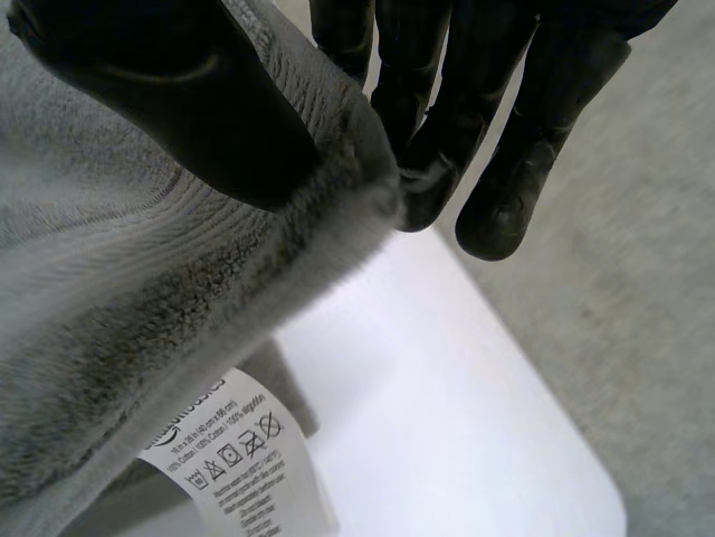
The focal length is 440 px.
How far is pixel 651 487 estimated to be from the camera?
0.581 meters

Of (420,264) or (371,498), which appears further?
(420,264)

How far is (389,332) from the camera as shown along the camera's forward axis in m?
0.491

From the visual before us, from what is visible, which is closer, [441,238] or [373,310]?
[373,310]

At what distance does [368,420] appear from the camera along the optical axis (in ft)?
1.339

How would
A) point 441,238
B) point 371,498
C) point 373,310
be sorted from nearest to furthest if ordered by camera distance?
1. point 371,498
2. point 373,310
3. point 441,238

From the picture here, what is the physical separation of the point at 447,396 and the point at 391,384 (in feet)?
0.261

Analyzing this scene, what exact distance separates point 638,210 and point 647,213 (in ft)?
0.033

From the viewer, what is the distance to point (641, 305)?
0.560 meters

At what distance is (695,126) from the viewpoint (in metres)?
0.507

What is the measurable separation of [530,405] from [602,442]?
0.131 metres

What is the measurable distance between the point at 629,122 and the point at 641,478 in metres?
0.468

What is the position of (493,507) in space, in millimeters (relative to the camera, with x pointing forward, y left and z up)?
(438, -140, -243)

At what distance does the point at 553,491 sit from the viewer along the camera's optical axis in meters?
0.511

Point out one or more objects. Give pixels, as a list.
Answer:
- towel (122, 281)
- white care label (240, 458)

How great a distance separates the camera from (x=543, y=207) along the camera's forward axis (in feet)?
2.004

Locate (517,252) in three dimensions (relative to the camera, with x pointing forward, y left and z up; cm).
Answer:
(63.9, -23.9, 1.8)

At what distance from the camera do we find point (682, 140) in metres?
0.516
